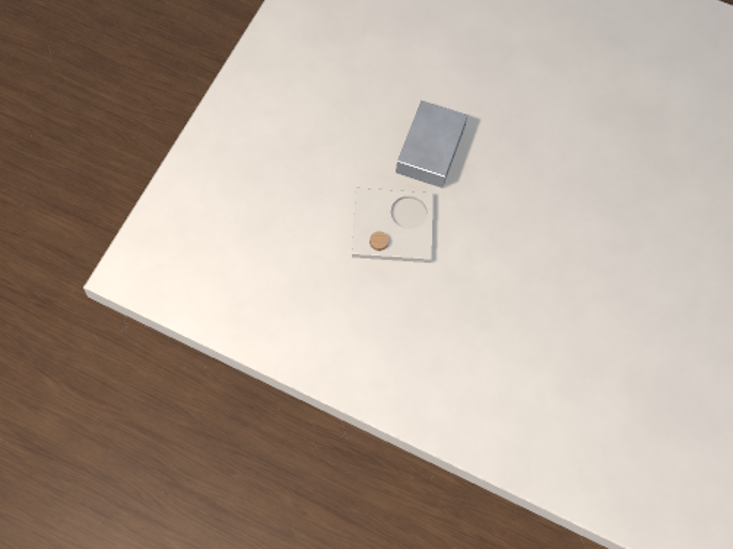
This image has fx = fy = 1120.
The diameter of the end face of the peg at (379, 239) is 1.9 cm.
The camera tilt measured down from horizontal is 67°.
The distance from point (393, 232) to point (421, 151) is 9.5 cm.
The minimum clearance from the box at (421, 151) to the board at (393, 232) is 1.3 cm.
